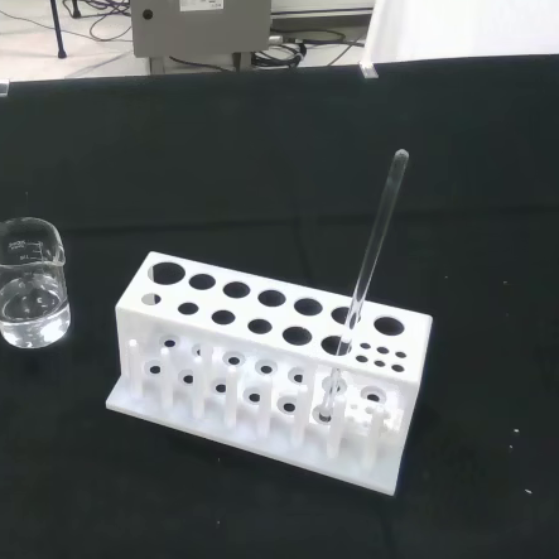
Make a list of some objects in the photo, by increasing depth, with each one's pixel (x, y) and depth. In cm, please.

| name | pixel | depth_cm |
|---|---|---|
| white test tube rack | [242, 361] | 57.7 |
| black cable | [297, 51] | 272.7 |

